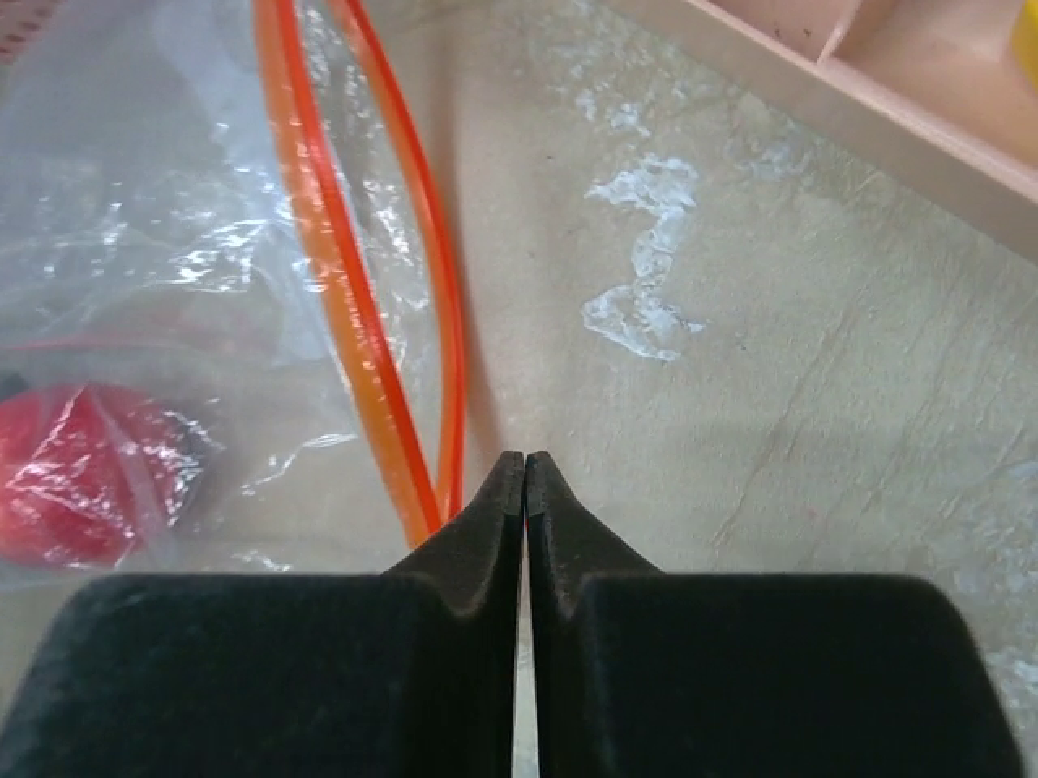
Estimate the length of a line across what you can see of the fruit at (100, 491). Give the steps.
Real size ≈ 7.9 cm
Endpoints: (100, 383), (100, 564)
Size in the image = 564 − 383 = 181 px
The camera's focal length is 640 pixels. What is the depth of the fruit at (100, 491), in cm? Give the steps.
Depth = focal length × real size / size in the image = 640 × 7.9 / 181 = 27.9 cm
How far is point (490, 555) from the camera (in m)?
0.086
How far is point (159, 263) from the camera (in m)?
0.288
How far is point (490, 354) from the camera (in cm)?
21.6
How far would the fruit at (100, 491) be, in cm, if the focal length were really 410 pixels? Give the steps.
Depth = focal length × real size / size in the image = 410 × 7.9 / 181 = 17.9 cm
